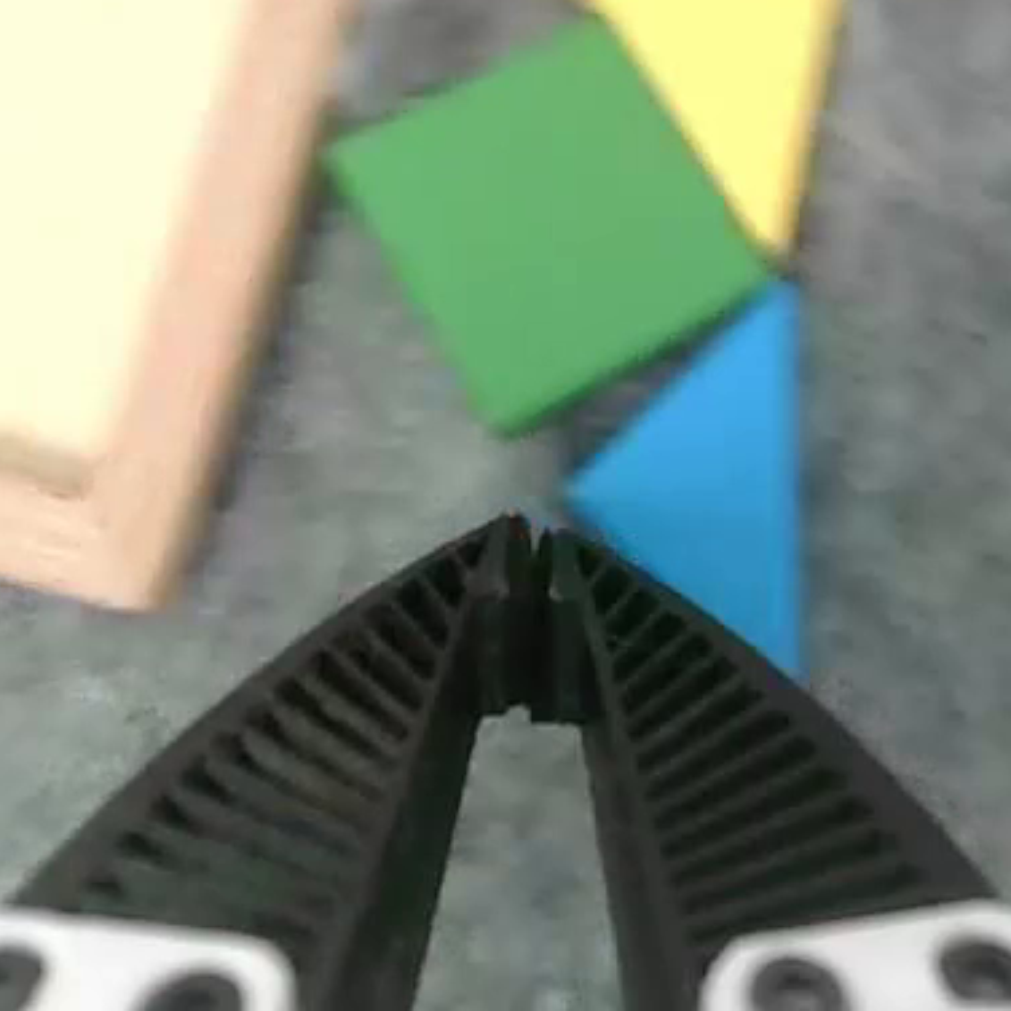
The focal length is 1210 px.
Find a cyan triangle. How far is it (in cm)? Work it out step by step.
Position in the image: (706, 486)
Opposite edges: (569, 483), (797, 478)
Apparent size = sqrt((797 - 569)^2 + (483 - 478)^2) = 228 px
Real size ≈ 2.5 cm
Distance = focal length * real size / apparent size = 1210 * 2.5 / 228 = 13.3 cm
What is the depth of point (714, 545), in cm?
12.9
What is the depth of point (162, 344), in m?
0.13
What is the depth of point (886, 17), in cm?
14.5
